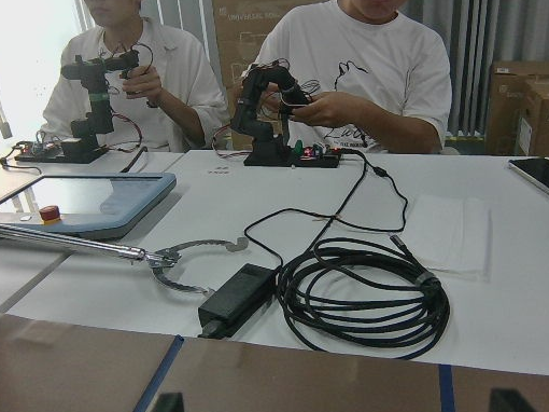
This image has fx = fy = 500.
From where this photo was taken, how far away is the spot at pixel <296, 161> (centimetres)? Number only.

104

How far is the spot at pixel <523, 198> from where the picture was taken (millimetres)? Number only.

824

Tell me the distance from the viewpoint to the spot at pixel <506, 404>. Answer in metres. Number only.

0.13

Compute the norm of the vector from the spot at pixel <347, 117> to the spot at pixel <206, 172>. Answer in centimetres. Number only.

40

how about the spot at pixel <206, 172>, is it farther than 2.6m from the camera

nope

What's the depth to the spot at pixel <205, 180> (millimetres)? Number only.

1003

